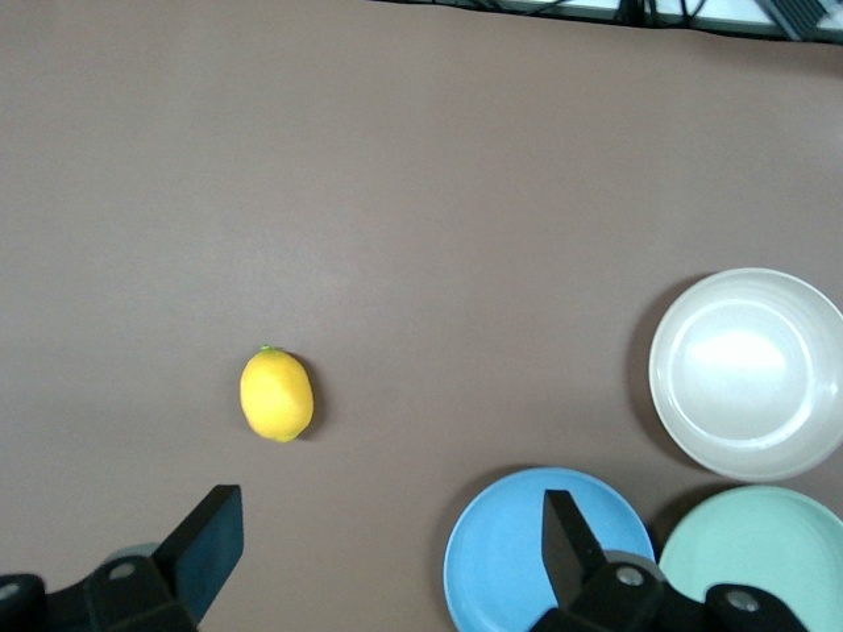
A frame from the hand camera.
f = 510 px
If the gripper moves 4.9 inches in the direction it points, is it still short of the lemon, or not? -> yes
Work out how far left or right the lemon is from the claw. Round it. -> left: 5 inches
